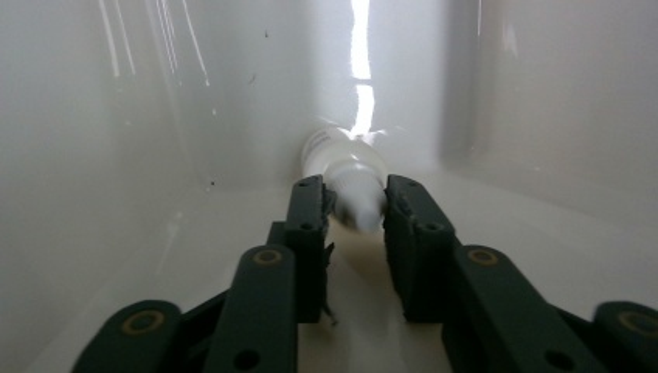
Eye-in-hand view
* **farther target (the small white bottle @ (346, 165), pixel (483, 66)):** pixel (483, 66)
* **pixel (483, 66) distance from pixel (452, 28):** 24 millimeters
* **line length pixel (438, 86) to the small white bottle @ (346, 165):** 84 millimeters
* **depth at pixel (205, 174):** 168 millimeters
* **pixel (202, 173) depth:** 168 millimeters
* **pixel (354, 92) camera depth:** 167 millimeters
